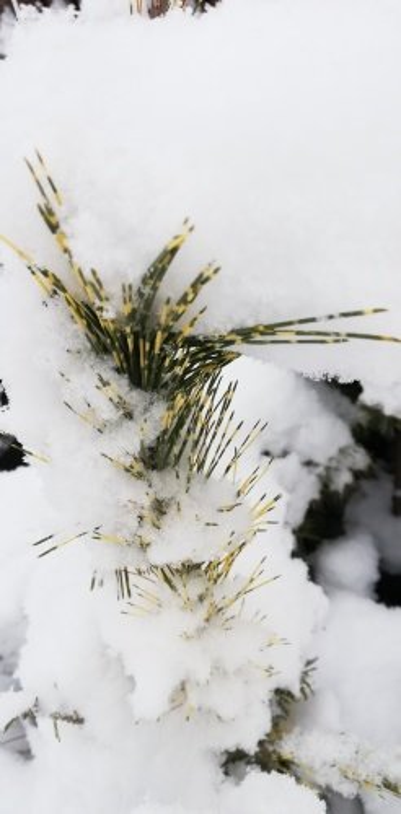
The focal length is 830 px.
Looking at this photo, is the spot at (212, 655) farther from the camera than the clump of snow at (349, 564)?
No.
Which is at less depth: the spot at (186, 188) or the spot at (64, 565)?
The spot at (186, 188).
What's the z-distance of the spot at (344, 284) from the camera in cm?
28.3 centimetres.
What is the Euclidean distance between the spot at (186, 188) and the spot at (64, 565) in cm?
29.7 centimetres.
